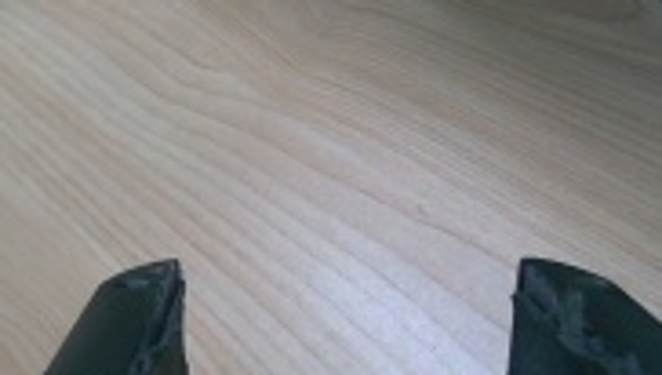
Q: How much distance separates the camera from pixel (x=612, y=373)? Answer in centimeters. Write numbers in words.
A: Eight centimetres
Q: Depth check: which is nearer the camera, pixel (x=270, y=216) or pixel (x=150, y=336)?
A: Pixel (x=150, y=336)
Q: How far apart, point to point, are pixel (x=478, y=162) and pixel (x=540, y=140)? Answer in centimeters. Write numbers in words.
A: Two centimetres
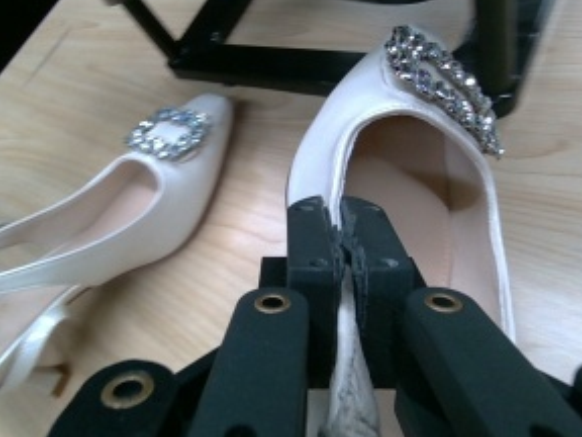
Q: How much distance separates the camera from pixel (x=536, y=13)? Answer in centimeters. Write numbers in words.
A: Twenty-three centimetres
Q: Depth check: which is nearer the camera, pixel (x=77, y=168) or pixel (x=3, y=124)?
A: Pixel (x=77, y=168)
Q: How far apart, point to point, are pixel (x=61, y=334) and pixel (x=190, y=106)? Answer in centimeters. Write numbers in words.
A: Seventeen centimetres
